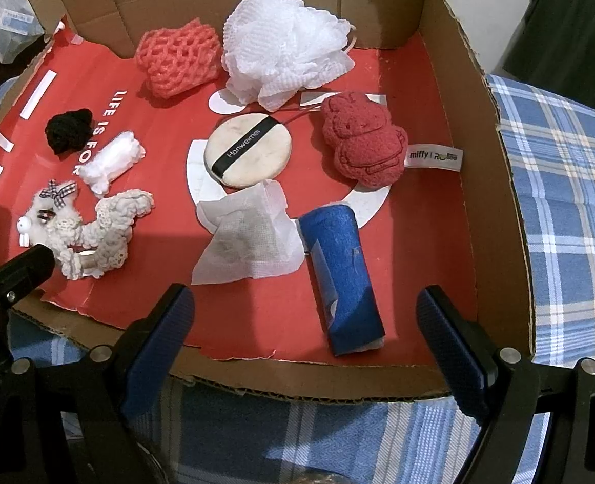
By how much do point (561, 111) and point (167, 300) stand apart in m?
0.348

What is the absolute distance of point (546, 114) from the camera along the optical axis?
0.676 ft

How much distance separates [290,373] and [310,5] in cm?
26.0

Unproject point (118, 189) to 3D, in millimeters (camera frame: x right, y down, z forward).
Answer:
(-126, -33, 195)

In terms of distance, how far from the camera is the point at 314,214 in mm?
166

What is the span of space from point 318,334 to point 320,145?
11.9cm

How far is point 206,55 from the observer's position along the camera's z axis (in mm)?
205

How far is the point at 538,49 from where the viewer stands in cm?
70.2

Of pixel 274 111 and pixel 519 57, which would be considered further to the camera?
pixel 519 57

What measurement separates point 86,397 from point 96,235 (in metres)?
0.135

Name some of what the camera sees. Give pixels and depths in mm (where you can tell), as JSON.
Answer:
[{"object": "blue roll", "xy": [342, 276], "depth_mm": 150}, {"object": "blue plaid tablecloth", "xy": [587, 209]}, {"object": "red plush", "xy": [365, 140], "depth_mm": 165}, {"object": "white mesh pouf", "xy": [285, 45]}, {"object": "tissue sachet", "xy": [250, 237], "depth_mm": 159}, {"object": "powder puff", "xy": [250, 149], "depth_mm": 186}]

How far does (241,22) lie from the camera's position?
0.173 meters

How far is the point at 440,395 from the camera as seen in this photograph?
0.103 metres

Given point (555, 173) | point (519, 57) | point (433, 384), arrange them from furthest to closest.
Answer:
point (519, 57), point (555, 173), point (433, 384)

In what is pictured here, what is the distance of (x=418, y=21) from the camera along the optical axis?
0.662 feet

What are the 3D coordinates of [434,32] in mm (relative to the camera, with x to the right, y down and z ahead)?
(98, -144, 171)

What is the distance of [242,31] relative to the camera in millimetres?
173

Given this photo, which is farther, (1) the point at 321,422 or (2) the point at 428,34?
(2) the point at 428,34
